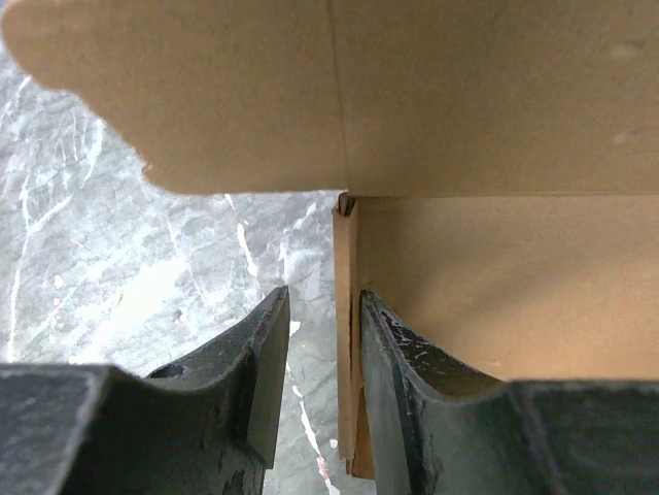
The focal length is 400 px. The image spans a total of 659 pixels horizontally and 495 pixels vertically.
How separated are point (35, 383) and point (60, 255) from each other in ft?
0.73

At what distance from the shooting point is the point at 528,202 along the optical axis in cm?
15.9

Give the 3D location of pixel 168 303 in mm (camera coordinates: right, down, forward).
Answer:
(-85, 28, 214)

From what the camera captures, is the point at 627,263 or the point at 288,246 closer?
the point at 627,263

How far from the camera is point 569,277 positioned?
16.1cm

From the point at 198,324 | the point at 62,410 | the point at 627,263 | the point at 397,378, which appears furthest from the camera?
the point at 198,324

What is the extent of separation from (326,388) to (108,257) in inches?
5.41

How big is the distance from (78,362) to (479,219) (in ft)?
0.69

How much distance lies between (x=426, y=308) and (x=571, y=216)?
6.8 centimetres

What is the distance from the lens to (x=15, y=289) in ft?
0.70

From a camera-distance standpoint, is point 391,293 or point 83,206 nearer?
point 391,293

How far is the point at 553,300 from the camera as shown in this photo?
16.2 cm

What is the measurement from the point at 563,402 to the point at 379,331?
74mm

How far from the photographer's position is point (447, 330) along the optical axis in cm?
16.8

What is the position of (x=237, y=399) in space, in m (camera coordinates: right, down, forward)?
(-0.018, 0.029, 0.079)

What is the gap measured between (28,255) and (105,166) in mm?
64

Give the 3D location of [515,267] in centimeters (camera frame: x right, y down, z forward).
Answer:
(7.6, 0.7, 16.3)

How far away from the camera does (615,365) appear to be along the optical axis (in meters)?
0.17

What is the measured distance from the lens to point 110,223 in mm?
224

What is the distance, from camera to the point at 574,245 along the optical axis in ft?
0.53

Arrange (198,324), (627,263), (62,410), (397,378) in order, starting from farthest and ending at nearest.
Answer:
(198,324) > (627,263) > (397,378) > (62,410)

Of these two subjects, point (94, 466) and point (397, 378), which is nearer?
point (94, 466)

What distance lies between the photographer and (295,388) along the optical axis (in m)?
0.20
